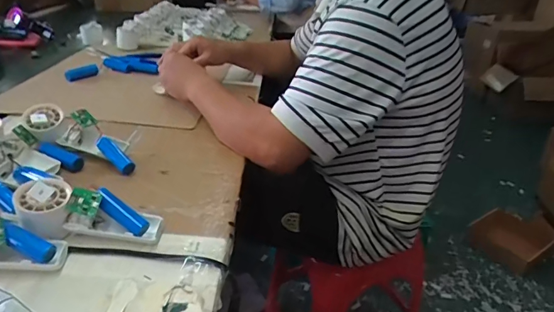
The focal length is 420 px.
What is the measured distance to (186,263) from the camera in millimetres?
457

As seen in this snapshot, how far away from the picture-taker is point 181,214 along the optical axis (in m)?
0.553

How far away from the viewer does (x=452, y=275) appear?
1.464 meters

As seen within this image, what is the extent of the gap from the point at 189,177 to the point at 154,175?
51mm

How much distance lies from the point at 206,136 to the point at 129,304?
0.373m

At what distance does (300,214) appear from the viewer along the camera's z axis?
31.56 inches

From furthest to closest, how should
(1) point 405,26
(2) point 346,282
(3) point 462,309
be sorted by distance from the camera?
(3) point 462,309
(2) point 346,282
(1) point 405,26

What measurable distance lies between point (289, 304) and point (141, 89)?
854 mm

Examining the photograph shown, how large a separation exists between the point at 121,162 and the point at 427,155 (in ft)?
1.669

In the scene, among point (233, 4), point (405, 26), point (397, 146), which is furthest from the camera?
point (233, 4)

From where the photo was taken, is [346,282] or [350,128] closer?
[350,128]

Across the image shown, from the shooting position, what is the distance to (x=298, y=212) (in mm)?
801

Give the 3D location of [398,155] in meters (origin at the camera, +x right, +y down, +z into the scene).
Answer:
(0.215, -0.001, 0.749)

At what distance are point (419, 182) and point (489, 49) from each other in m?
1.942

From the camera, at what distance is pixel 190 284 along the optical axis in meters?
0.437

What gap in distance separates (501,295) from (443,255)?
223 mm

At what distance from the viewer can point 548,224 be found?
5.087 feet

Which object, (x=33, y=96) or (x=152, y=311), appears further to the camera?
(x=33, y=96)

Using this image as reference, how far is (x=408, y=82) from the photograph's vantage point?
659 millimetres

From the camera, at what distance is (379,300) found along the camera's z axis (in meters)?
1.323

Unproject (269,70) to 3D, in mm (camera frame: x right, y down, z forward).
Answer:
(-19, -212, 1045)

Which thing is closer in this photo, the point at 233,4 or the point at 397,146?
the point at 397,146

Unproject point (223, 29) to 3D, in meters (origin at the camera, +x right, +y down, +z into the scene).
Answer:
(-0.175, -0.411, 1.381)
